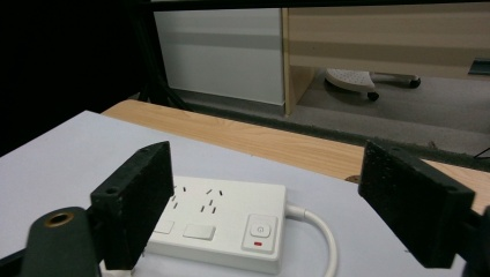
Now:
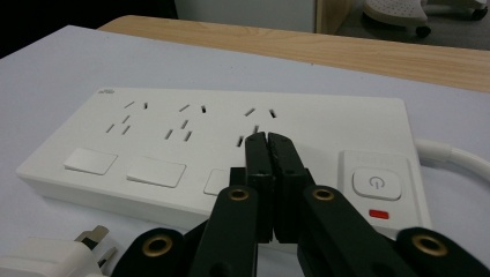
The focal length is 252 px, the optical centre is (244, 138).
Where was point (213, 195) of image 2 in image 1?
[187, 237]
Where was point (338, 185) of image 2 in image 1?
[244, 230]
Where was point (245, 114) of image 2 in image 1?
[206, 193]
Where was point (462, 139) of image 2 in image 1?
[318, 205]
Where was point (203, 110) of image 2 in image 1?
[184, 189]
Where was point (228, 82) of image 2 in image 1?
[200, 166]
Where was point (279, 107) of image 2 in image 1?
[224, 189]
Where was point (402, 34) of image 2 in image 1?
[357, 97]
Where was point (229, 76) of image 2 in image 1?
[201, 162]
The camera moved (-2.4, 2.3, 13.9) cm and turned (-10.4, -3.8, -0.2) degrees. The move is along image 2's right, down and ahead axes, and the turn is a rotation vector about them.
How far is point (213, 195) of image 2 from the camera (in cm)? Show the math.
Match in image 1: (187, 237)
Lens distortion: small
Without the rotation = (187, 237) rotated by (10.4, 3.8, 0.2) degrees = (207, 186)
Parallax in y = 186 - 195 = -9 px, too small to triangulate
Depth by eye ~ 11.3 cm
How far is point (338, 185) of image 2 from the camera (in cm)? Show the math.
Match in image 1: (244, 230)
Lens distortion: small
Without the rotation = (244, 230) rotated by (10.4, 3.8, 0.2) degrees = (260, 181)
Parallax in x = 260 - 338 = -78 px
Pixels from centre = 260 - 244 = 16 px
Depth = (focal length * move right - pixels from centre * move ahead) / parallax = (252 * (-2.4) - 16 * 13.9) / (-78) = (-604.8 - 222.4) / (-78) = -827.2 / (-78) = 10.6 cm
